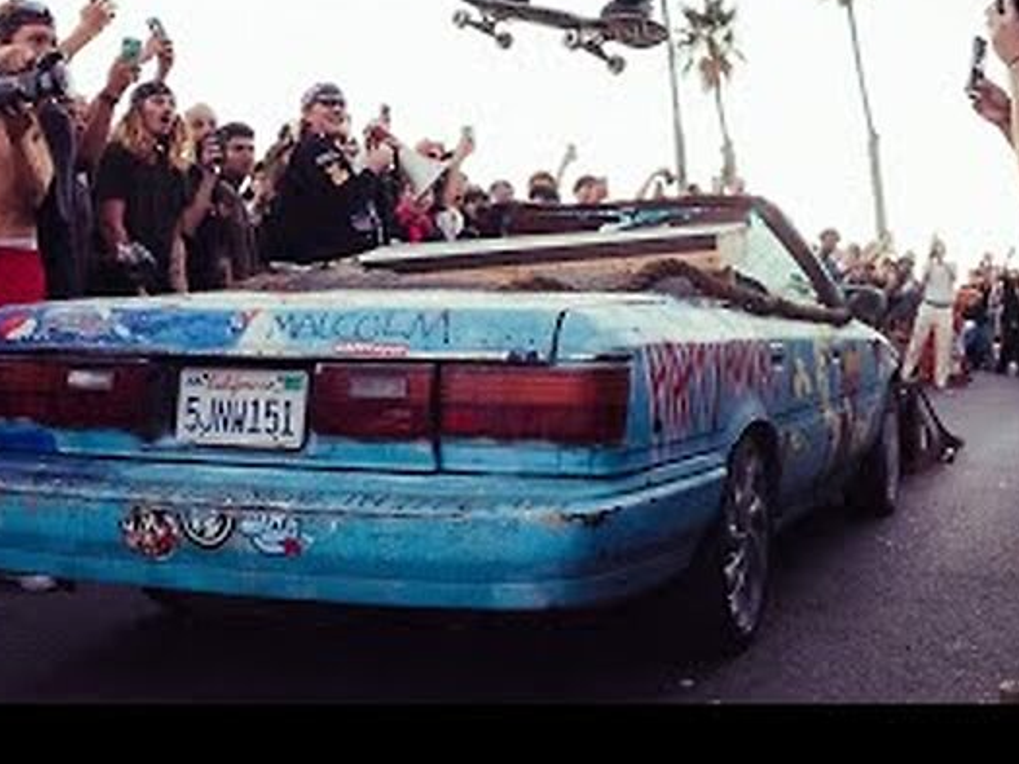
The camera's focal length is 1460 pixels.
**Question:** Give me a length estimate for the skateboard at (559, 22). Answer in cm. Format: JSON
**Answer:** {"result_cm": 66}

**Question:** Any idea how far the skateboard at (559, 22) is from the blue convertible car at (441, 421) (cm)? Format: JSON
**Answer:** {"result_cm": 152}

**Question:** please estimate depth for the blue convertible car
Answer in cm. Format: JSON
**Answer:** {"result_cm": 338}

